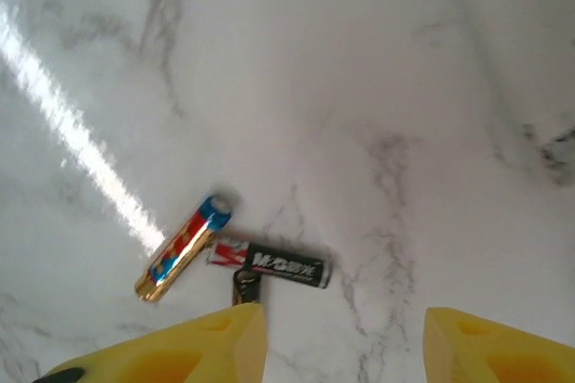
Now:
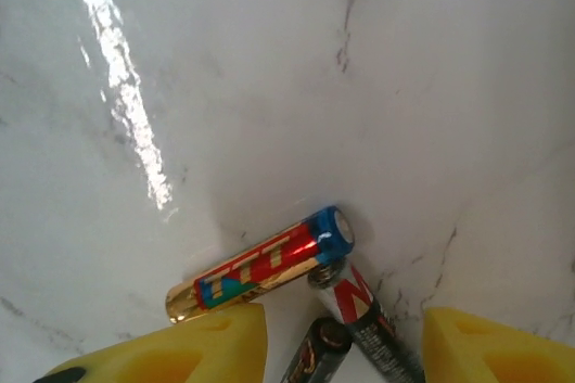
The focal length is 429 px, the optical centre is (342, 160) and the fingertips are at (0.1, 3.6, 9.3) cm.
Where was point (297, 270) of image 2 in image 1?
[200, 242]
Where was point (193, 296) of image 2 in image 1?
[149, 279]
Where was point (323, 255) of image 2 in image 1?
[213, 226]
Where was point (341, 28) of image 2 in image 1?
[169, 94]
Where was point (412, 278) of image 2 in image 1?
[283, 224]
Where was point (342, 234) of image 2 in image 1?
[220, 211]
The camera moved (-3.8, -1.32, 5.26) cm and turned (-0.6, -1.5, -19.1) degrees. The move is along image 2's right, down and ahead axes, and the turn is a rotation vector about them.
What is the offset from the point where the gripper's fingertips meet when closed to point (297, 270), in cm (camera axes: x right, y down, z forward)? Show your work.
Match in image 1: (200, 242)
Lens distortion: small
Corrected for the turn = (200, 242) rotated by (0.6, 1.5, 19.1) degrees = (194, 188)
Shift in x = 194 - 297 = -103 px
Pixels from centre = 194 - 342 = -148 px
Depth = (focal length × move right - pixels from centre × move ahead) / shift = (429 × (-3.8) - (-148) × 5.26) / (-103) = (-1630.2 - (-778.48)) / (-103) = -851.72 / (-103) = 8.3 cm
Right of the camera = (x - centre x) × depth / focal length = (297 - 342) × 8.3 / 429 = -0.9 cm
Down from the camera = (y - centre y) × depth / focal length = (270 - 160) × 8.3 / 429 = 2.1 cm
Offset = (right, down, depth) - fingertips = (-0.9, 2.1, 8.3) - (0.1, 3.6, 9.3) = (-1.0, -1.5, -1.0) cm
Is that point where the fingertips would close? maybe
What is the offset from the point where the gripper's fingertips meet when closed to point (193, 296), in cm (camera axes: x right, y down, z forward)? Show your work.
Match in image 1: (149, 279)
Lens distortion: small
Corrected for the turn = (149, 279) rotated by (0.6, 1.5, 19.1) degrees = (136, 206)
Shift in y = 206 - 296 = -90 px
Pixels from centre = 206 - 160 = 46 px
Depth = (focal length × move down - pixels from centre × move ahead) / shift = (429 × (-1.32) - 46 × 5.26) / (-90) = (-566.28 - 241.96) / (-90) = -808.24 / (-90) = 9.0 cm
Right of the camera = (x - centre x) × depth / focal length = (193 - 342) × 9.0 / 429 = -3.1 cm
Down from the camera = (y - centre y) × depth / focal length = (296 - 160) × 9.0 / 429 = 2.9 cm
Offset = (right, down, depth) - fingertips = (-3.1, 2.9, 9.0) - (0.1, 3.6, 9.3) = (-3.2, -0.7, -0.3) cm
Is that point where the fingertips would close? maybe
